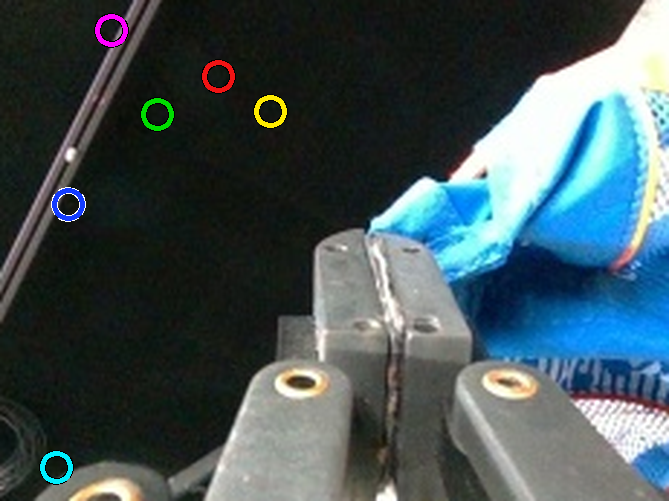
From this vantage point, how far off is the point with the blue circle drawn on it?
1.138 metres
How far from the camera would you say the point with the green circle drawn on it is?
1.128 metres
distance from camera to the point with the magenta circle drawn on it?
1.046 metres
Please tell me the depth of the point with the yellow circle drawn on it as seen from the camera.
1.186 metres
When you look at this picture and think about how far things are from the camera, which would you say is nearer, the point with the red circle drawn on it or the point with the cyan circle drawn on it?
the point with the red circle drawn on it
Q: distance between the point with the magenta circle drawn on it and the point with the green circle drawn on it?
0.161 metres
